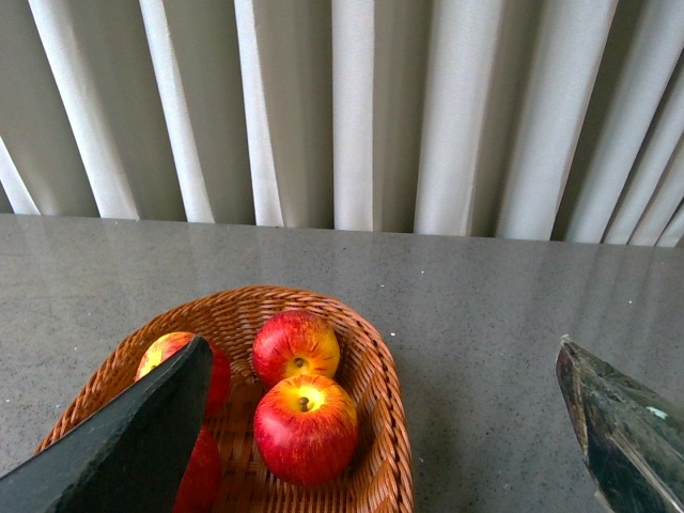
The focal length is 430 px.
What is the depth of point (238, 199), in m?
0.732
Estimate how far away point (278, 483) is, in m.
0.310
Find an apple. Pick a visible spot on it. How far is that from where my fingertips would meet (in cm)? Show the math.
Where the fingertips would meet: at (378, 352), depth ≈ 10.2 cm
Apple: at (305, 417), depth ≈ 27.3 cm
Ahead = object depth - fingertip depth = 27.3 - 10.2 = 17.1 cm
Right of the fingertips ≈ -3.2 cm
Down from the fingertips ≈ 7.8 cm
Total distance = sqrt(ahead^2 + right^2 + down^2) = sqrt(17.1^2 + (-3.2)^2 + 7.8^2) = 19.1 cm
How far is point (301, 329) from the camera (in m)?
0.348
